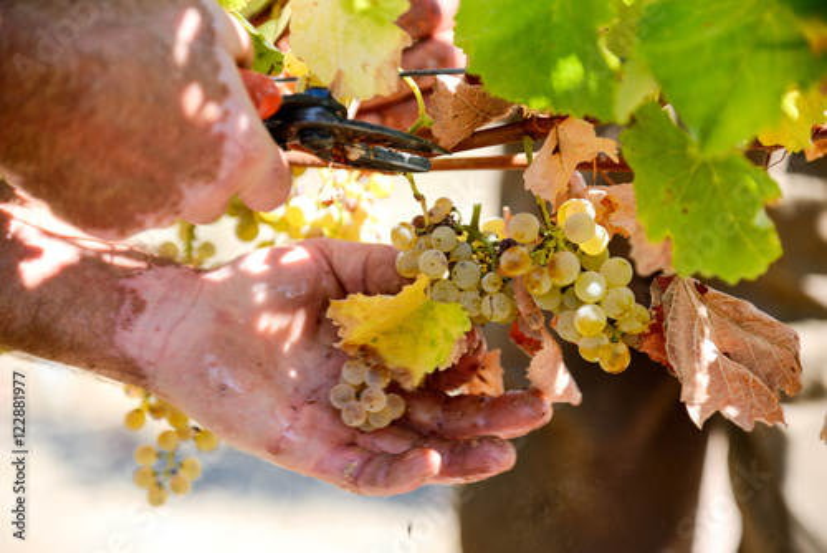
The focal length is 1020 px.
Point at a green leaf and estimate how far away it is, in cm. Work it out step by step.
Location: (700, 201)
Edge pixels: (632, 126), (764, 270)
Size in the image = √((764 − 632)² + (270 − 126)²) = 195 px
Actual size ≈ 7.9 cm
Distance from the camera = focal length × actual size / size in the image = 1020 × 7.9 / 195 = 41.3 cm
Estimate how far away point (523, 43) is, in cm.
44.2
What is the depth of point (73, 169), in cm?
41.7
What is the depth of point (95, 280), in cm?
70.9
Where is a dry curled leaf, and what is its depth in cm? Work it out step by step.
Location: (726, 353)
Edge pixels: (654, 282), (783, 413)
Size in the image = √((783 − 654)² + (413 − 282)²) = 184 px
Actual size ≈ 9.3 cm
Distance from the camera = focal length × actual size / size in the image = 1020 × 9.3 / 184 = 51.6 cm
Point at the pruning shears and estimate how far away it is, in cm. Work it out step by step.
Location: (334, 129)
Edge pixels: (247, 88), (429, 166)
Size in the image = √((429 − 247)² + (166 − 88)²) = 198 px
Actual size ≈ 9.3 cm
Distance from the camera = focal length × actual size / size in the image = 1020 × 9.3 / 198 = 47.9 cm
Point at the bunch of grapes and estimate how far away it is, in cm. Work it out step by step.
Location: (543, 274)
Edge pixels: (394, 227), (645, 313)
Size in the image = √((645 − 394)² + (313 − 227)²) = 265 px
Actual size ≈ 13.7 cm
Distance from the camera = focal length × actual size / size in the image = 1020 × 13.7 / 265 = 52.7 cm
